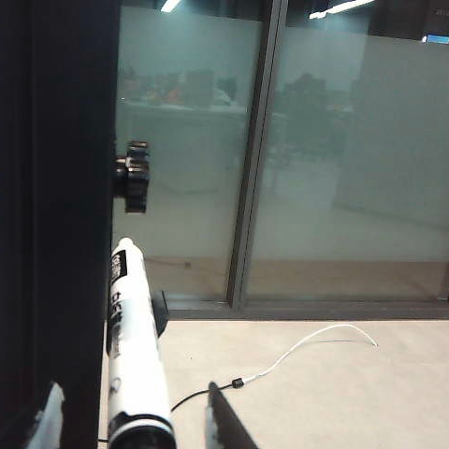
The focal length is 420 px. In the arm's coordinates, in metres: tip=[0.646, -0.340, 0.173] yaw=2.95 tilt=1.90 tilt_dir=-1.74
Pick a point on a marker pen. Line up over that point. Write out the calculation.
Marker pen: at (134, 351)
Going straight down, the gripper lands at: (134, 403)
Offset right in the picture ≈ -0.003 m
Offset up in the picture ≈ 0.021 m
Picture right, in the arm's axes = (cos(yaw), sin(yaw)) = (cos(2.95), sin(2.95)) = (-0.982, 0.190)
Picture up, in the arm's axes = (-sin(yaw), cos(yaw)) = (-0.190, -0.982)
Move = offset right · picture right + offset up · picture up = -0.003 · (-0.982, 0.190) + 0.021 · (-0.190, -0.982) = (-0.001, -0.021) m
New position = tip + move = (0.646, -0.340) + (-0.001, -0.021) = (0.645, -0.361) m
Distance to move = √((-0.001)² + (-0.021)²) = 0.021 m
Already lined up (within 0.02 m)? 0.021 ≥ 0.02, so no
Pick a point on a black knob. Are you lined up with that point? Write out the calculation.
Black knob: at (134, 175)
Going straight down, the gripper lands at: (134, 403)
Offset right in the picture ≈ -0.007 m
Offset up in the picture ≈ 0.037 m
Picture right, in the arm's axes = (cos(yaw), sin(yaw)) = (cos(2.95), sin(2.95)) = (-0.982, 0.190)
Picture up, in the arm's axes = (-sin(yaw), cos(yaw)) = (-0.190, -0.982)
Move = offset right · picture right + offset up · picture up = -0.007 · (-0.982, 0.190) + 0.037 · (-0.190, -0.982) = (0.000, -0.038) m
New position = tip + move = (0.646, -0.340) + (0.000, -0.038) = (0.646, -0.378) m
Distance to move = √(0.000² + (-0.038)²) = 0.038 m
Lined up (within 0.02 m)? 0.038 ≥ 0.02, so no
